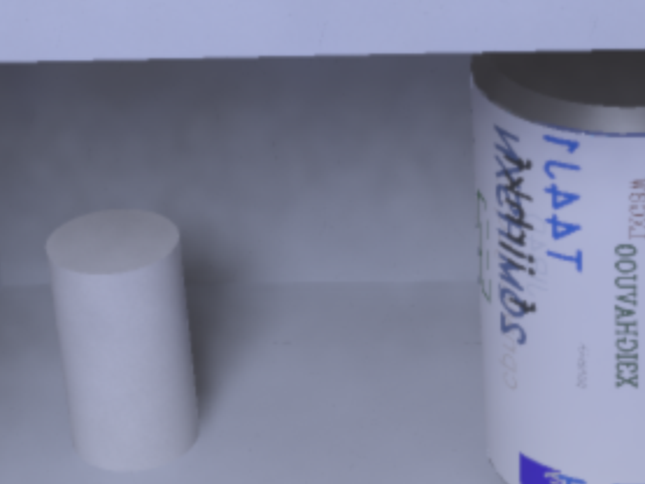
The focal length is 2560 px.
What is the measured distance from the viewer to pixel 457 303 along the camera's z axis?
0.691 metres

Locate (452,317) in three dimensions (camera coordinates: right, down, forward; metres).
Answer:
(0.035, 0.020, 0.685)

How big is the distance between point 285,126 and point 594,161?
0.154 m

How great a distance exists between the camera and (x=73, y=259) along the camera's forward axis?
61.1 centimetres

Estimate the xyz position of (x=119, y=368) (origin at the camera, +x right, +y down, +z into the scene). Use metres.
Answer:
(-0.049, 0.031, 0.616)

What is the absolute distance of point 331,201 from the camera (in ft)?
2.274

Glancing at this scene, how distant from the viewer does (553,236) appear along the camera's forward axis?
0.560 meters

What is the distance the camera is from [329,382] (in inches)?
26.00

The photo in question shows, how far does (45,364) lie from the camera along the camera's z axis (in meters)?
0.677

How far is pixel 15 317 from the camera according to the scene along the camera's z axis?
2.295ft

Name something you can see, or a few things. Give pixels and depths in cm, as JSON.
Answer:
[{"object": "cylinder", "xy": [124, 338], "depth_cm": 61.2}, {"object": "can", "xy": [641, 278], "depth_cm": 55.7}]

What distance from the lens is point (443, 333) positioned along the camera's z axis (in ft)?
2.224
